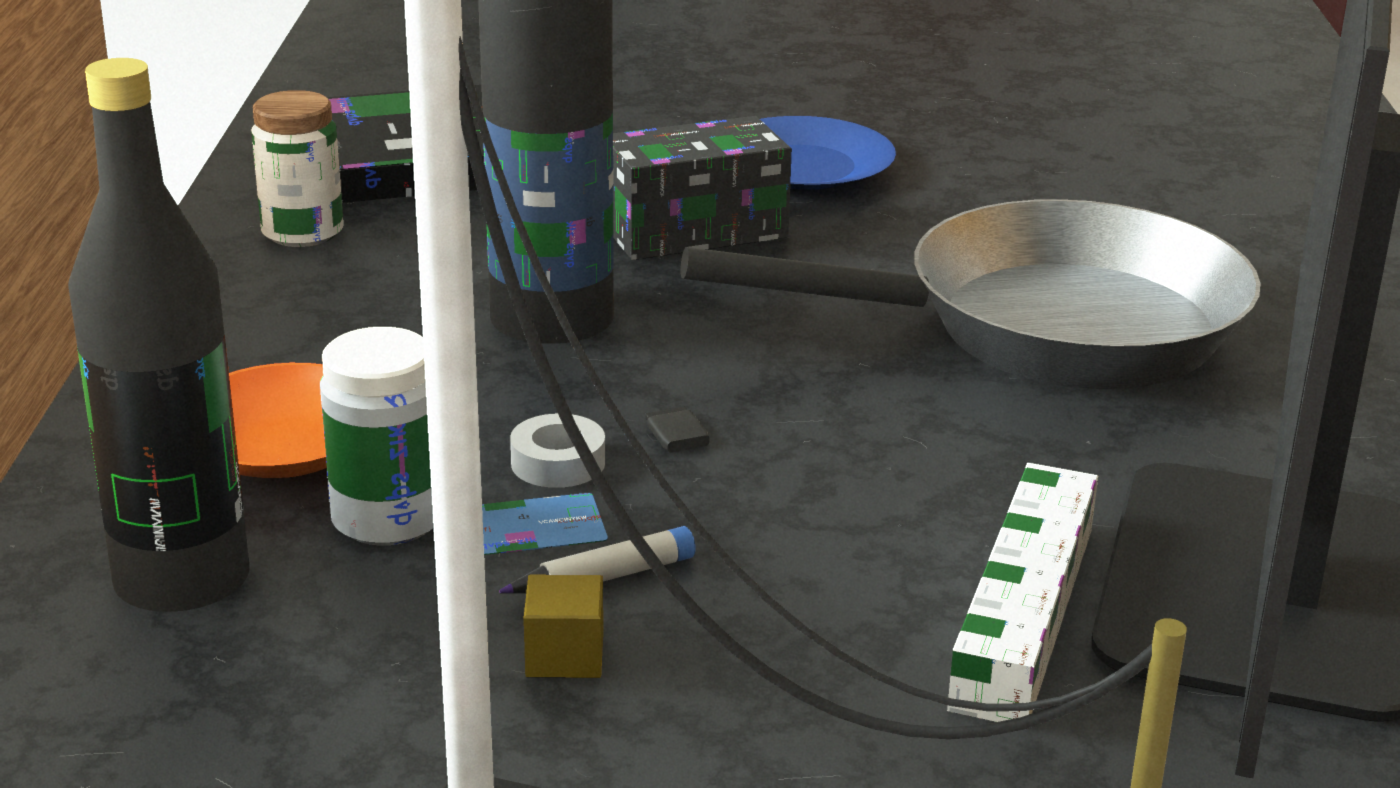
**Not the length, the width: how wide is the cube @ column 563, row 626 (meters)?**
roughly 0.041 m

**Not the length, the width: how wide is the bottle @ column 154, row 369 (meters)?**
roughly 0.074 m

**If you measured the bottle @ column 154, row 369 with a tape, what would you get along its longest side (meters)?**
roughly 0.306 m

